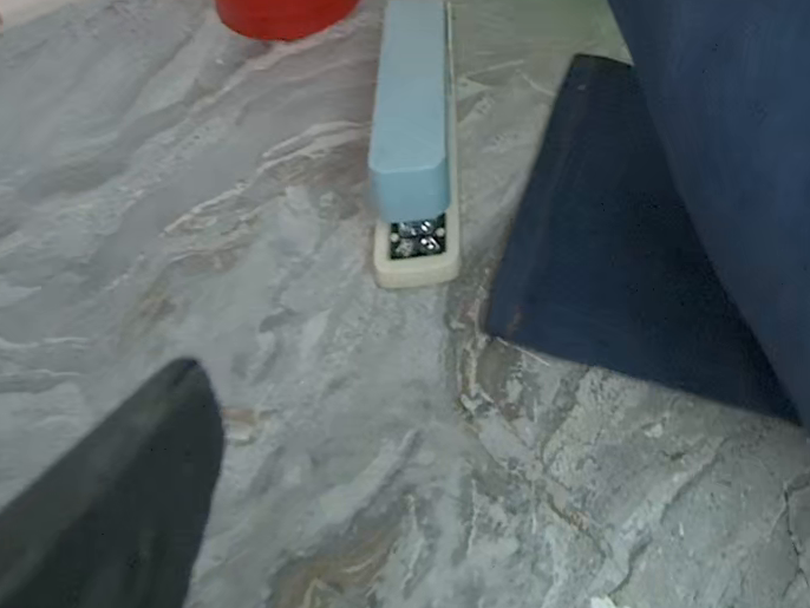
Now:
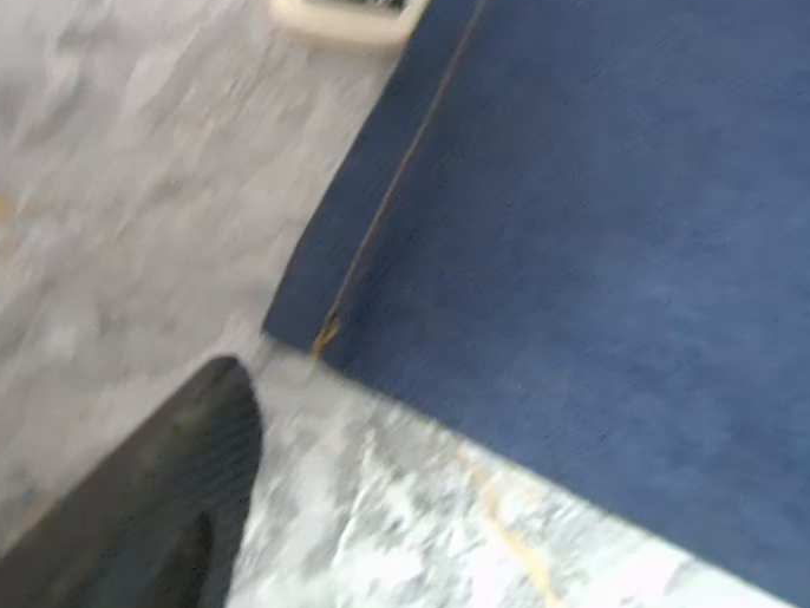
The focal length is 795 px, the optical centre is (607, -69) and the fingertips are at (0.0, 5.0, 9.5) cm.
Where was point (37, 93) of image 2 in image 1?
[254, 356]
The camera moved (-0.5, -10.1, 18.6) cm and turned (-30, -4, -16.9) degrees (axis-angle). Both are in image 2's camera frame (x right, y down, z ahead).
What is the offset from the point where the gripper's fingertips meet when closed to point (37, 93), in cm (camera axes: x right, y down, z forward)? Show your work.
Same point in image 1: (254, 356)
Lens distortion: small, but non-square pixels can throw off triangulation
Estimated depth ≈ 18.3 cm
Right of the camera ≈ -13.1 cm
Down from the camera ≈ 3.5 cm
Offset = (right, down, depth) - fingertips = (-13.1, 3.5, 18.3) - (0.0, 5.0, 9.5) = (-13.1, -1.5, 8.8) cm
Is that point where the fingertips would close? no
